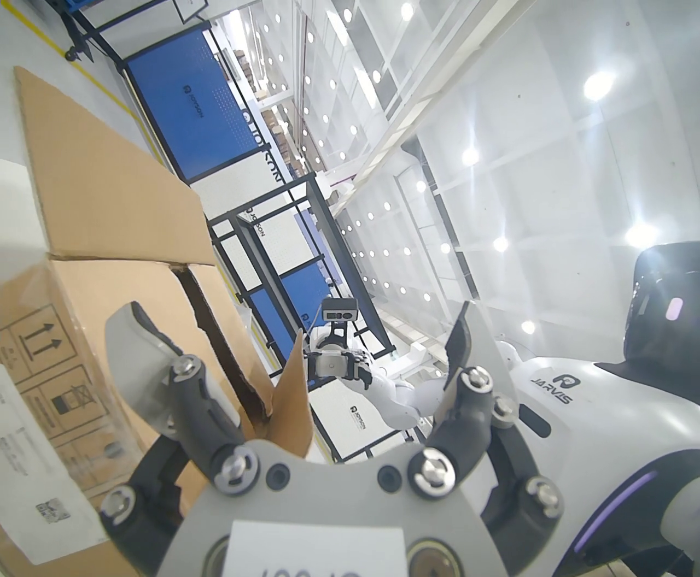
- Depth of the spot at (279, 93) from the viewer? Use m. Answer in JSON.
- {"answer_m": 5.36}
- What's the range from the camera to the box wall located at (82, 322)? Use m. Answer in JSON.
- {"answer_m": 0.14}
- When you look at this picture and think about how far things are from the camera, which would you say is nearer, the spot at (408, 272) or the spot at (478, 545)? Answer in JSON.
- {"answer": "spot at (478, 545)"}
